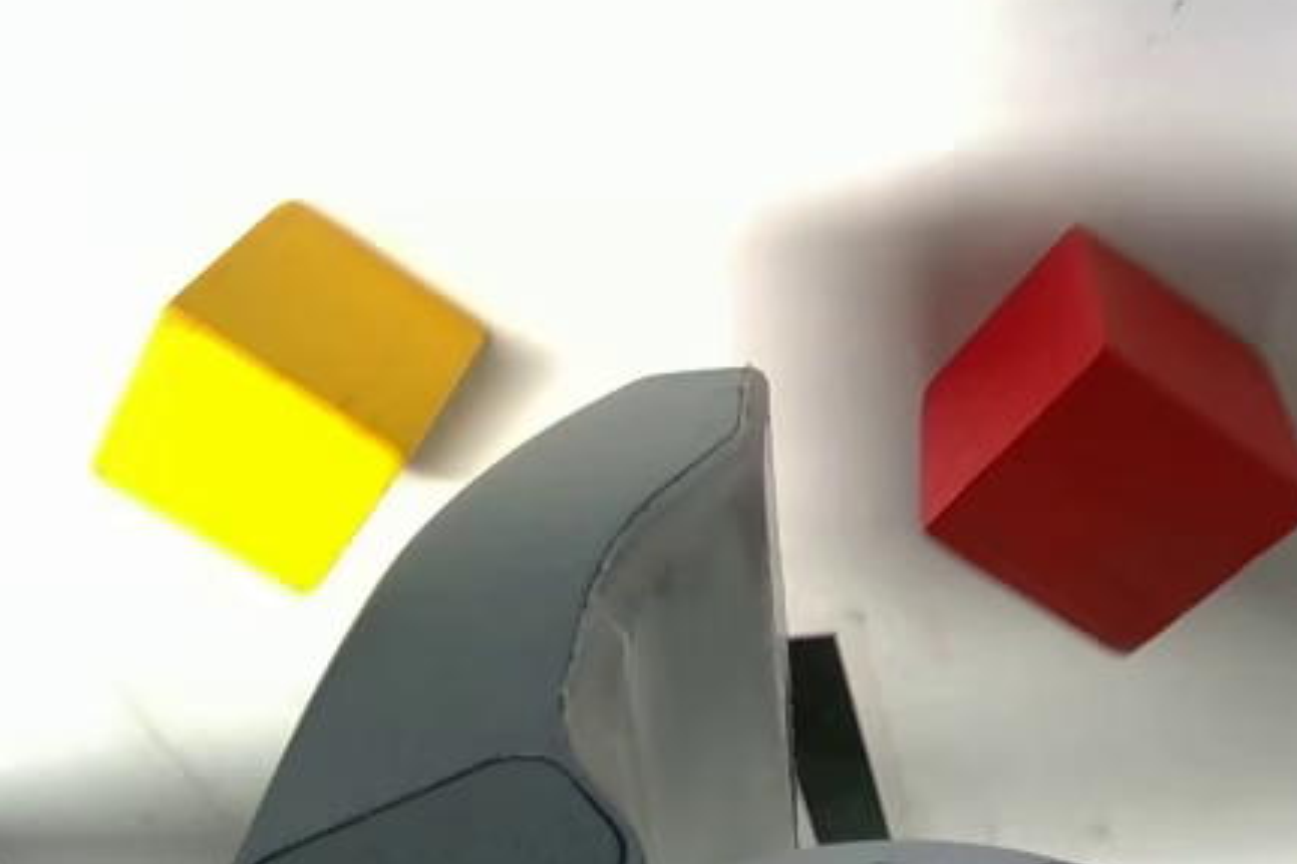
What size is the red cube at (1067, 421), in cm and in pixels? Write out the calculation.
Physical size ≈ 5.5 cm
Endpoints: (972, 334), (1234, 573)
Size in pixels = √((1234 - 972)² + (573 - 334)²) = 355 px
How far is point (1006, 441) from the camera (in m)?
0.161
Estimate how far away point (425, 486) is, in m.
0.232
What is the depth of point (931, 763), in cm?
26.0
